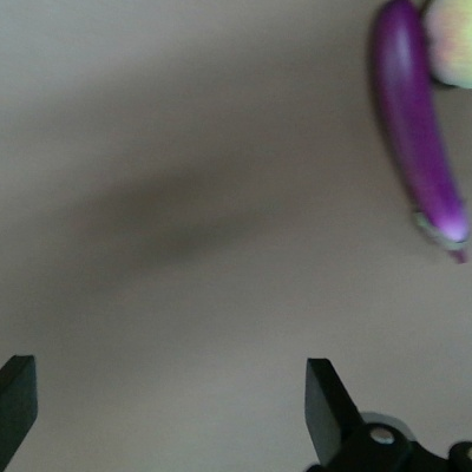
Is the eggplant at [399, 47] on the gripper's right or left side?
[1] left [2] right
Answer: 2
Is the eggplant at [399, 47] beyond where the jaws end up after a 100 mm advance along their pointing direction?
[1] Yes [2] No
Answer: 1
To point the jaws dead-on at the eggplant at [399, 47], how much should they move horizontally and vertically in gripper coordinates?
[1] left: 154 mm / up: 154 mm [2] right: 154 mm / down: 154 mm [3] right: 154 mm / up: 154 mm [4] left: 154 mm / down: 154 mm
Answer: 3
